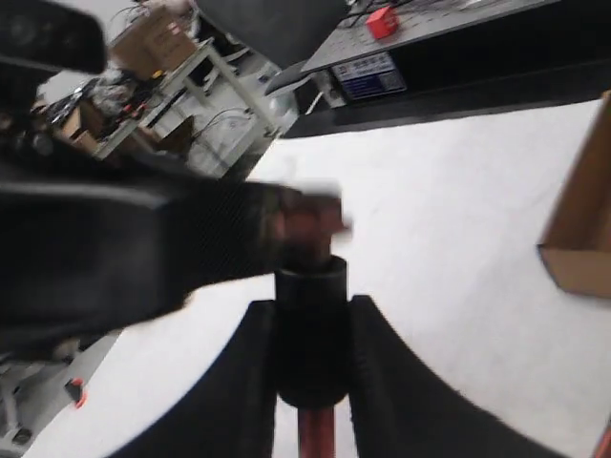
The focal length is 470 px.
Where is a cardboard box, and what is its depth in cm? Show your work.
Pixel: (154, 45)
Edge pixels: (127, 69), (179, 25)
Span in the image = √((179 - 127)² + (69 - 25)²) = 68 px
True span ≈ 20.2 cm
Distance from the camera = focal length × true span / span in the image = 470 × 20.2 / 68 = 139.6 cm
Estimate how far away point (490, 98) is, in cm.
48.6
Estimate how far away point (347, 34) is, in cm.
65.3
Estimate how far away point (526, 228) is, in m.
0.35
